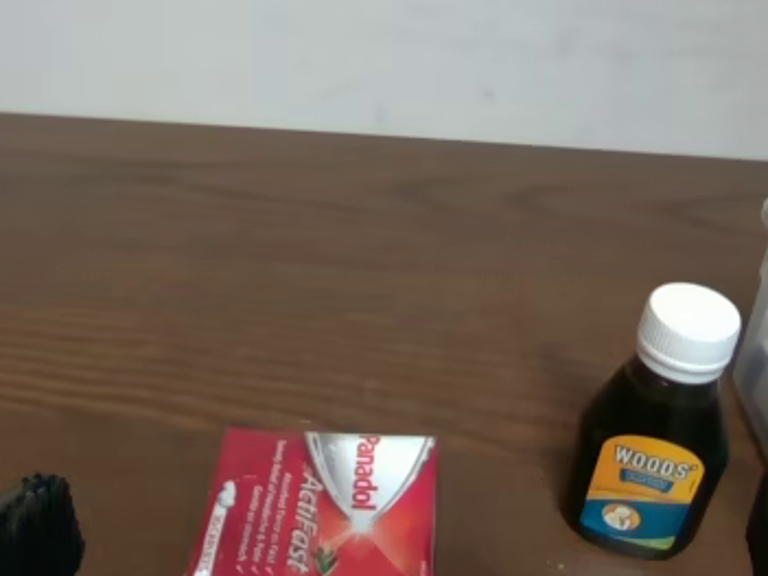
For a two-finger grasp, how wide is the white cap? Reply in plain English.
31 mm or so.
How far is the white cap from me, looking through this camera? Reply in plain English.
About 227 mm from the camera.
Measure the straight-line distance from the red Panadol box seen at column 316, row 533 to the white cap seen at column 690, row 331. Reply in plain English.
About 144 mm, straight-line.
